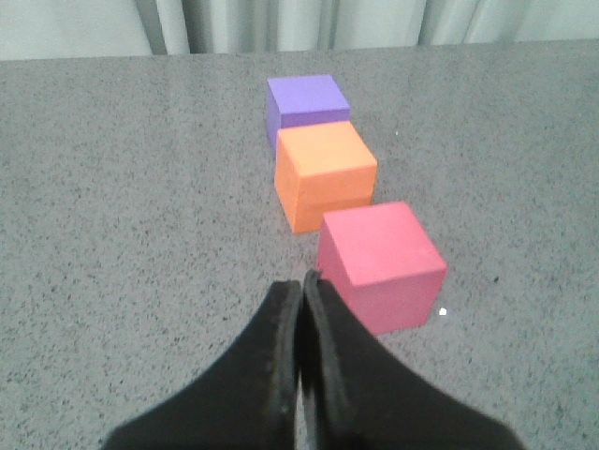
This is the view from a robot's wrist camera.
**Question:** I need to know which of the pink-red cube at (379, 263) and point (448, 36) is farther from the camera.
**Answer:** point (448, 36)

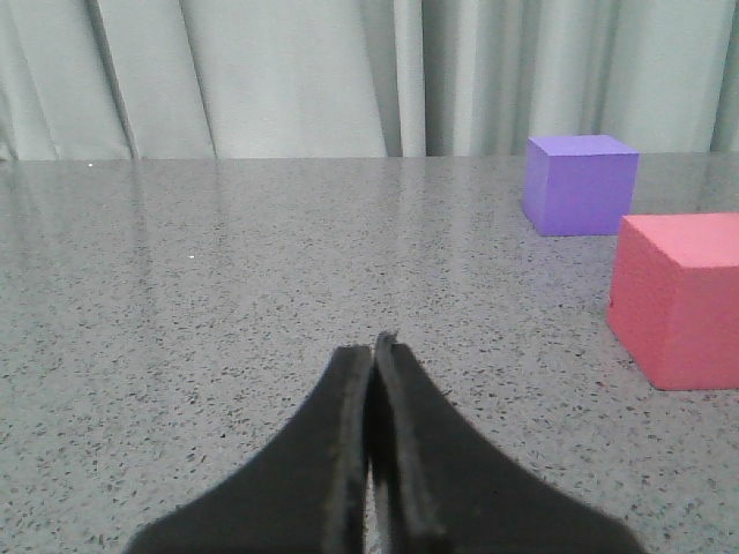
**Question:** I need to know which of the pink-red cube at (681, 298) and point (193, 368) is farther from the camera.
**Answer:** point (193, 368)

